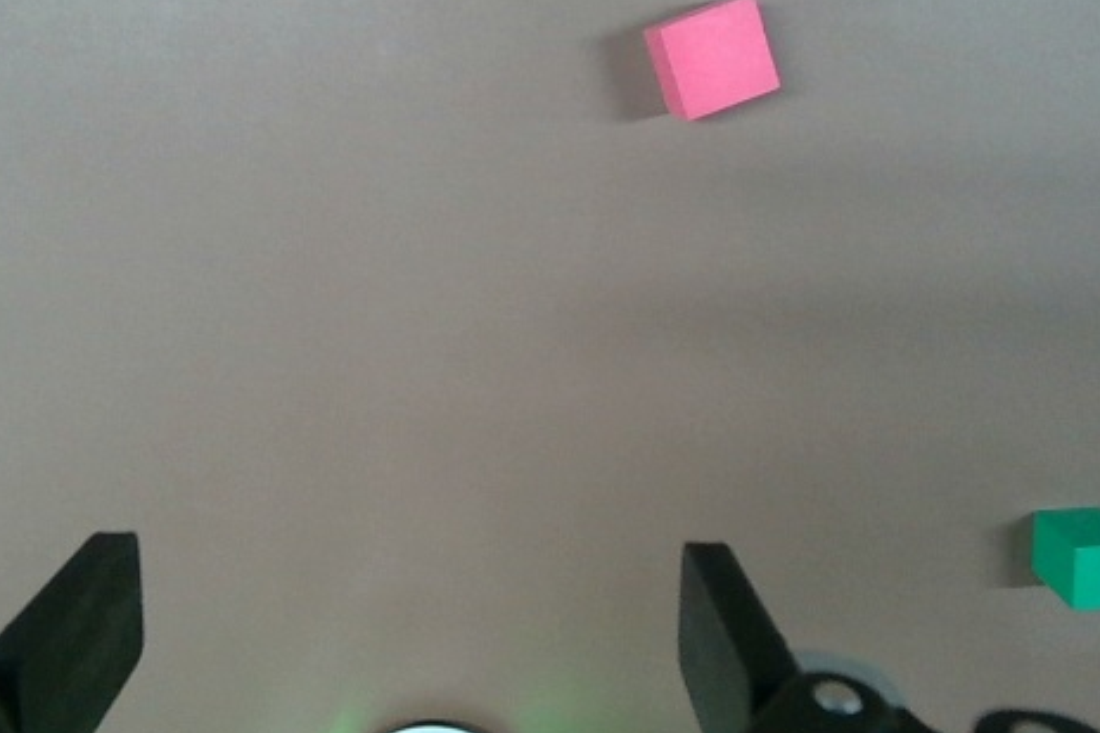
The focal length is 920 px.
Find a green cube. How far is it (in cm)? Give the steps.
Location: (1086, 553)
Endpoints: (1090, 508), (1090, 608)
Size in the image = 608 - 508 = 100 px
Physical size ~ 7.0 cm
Depth = focal length * physical size / size in the image = 920 * 7.0 / 100 = 64.4 cm
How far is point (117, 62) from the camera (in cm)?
62.3
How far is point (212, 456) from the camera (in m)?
0.685
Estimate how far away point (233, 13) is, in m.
0.614
